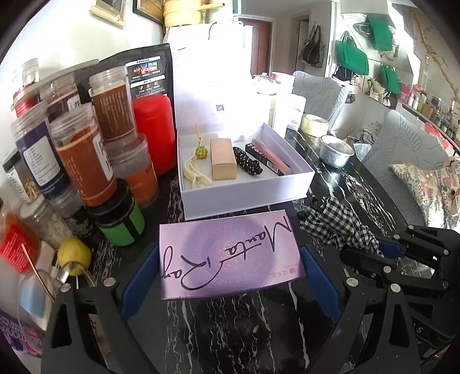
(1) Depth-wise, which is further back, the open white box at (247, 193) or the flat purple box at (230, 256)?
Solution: the open white box
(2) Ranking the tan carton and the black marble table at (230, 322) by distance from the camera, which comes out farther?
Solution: the tan carton
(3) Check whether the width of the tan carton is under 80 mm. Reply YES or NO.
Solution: YES
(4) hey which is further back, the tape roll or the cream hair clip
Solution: the tape roll
